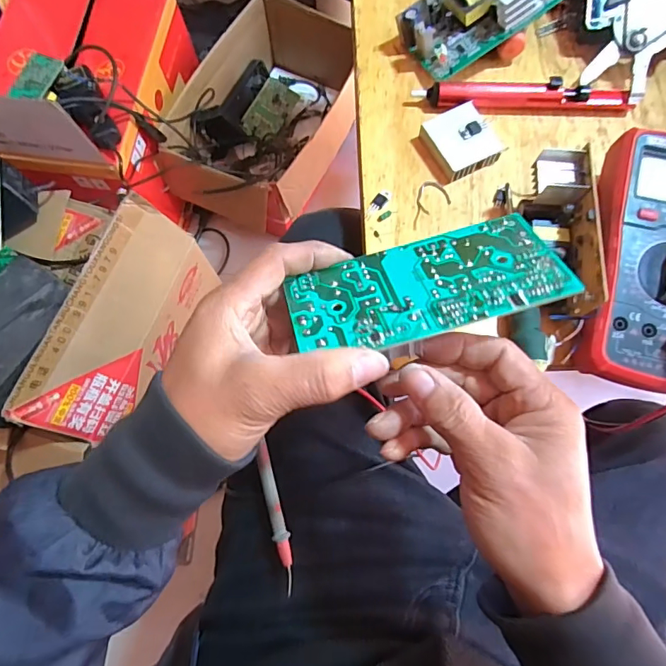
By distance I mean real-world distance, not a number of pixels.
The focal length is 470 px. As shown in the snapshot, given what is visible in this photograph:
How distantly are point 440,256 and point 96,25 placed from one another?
2.912 ft

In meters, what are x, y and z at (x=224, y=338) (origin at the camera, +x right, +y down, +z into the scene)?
(-0.055, 0.003, 0.238)

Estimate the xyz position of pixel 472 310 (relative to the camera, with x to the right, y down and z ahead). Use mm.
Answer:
(71, -12, 242)

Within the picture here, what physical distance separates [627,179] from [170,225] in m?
0.533

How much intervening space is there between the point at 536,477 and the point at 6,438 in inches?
24.93

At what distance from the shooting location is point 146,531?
241 mm

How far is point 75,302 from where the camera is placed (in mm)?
567

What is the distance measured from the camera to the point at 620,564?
438 millimetres

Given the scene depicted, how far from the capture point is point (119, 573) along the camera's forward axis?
223 millimetres

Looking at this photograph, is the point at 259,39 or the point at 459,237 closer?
the point at 459,237

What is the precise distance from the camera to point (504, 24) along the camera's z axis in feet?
1.284

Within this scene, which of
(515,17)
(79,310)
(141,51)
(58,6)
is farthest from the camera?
(58,6)

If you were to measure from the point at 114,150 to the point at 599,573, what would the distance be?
0.783m

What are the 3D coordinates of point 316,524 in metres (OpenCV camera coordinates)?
(-0.013, 0.156, 0.385)

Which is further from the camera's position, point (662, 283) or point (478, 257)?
point (662, 283)

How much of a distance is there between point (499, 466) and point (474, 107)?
30.3 cm

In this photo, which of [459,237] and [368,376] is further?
[459,237]

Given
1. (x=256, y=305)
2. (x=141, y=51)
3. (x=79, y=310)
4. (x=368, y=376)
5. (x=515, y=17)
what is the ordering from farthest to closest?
(x=141, y=51)
(x=79, y=310)
(x=515, y=17)
(x=256, y=305)
(x=368, y=376)

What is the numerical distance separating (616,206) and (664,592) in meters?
0.349

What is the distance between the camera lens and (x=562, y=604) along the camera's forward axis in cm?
22.3

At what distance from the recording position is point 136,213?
600mm

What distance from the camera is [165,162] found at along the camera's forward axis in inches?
33.19

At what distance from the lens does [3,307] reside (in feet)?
1.879
